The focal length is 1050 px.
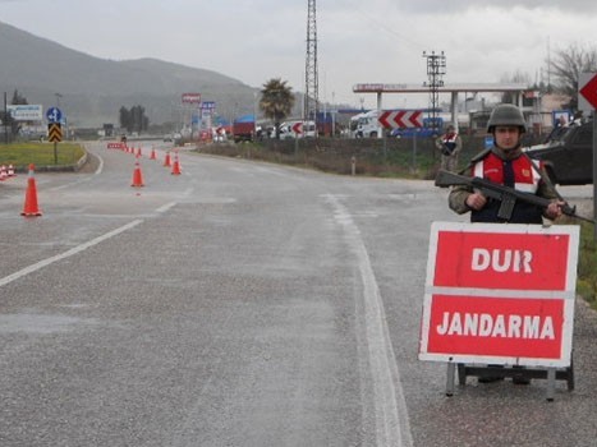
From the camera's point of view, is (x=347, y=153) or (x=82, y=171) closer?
(x=82, y=171)

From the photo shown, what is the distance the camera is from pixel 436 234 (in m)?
6.88

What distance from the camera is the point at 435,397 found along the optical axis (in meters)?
6.68

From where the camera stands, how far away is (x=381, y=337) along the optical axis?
8484 mm

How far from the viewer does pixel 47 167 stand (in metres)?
44.5

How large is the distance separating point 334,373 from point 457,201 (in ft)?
4.86

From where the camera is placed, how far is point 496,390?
6984 millimetres

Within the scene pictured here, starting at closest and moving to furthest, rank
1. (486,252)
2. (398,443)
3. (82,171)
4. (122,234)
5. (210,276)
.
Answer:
(398,443) → (486,252) → (210,276) → (122,234) → (82,171)

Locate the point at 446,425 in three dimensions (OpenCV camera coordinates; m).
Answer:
(0.86, 1.17, 6.04)

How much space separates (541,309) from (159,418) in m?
2.54

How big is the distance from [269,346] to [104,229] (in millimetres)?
9640

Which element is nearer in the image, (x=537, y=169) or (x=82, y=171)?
(x=537, y=169)

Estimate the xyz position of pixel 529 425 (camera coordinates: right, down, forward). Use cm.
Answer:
(134, 117, 606)

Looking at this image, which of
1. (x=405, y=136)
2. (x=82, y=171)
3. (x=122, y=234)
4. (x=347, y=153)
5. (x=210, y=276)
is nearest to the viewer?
(x=210, y=276)

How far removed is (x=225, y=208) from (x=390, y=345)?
13.9 m

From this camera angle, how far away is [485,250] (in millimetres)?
6809

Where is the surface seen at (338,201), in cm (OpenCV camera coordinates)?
(92, -52, 2435)

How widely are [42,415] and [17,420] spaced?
16 centimetres

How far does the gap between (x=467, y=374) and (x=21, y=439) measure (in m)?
2.90

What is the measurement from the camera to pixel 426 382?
7.08m

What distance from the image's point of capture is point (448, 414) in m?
6.30

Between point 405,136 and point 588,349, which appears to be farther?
point 405,136

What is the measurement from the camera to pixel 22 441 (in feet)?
18.6
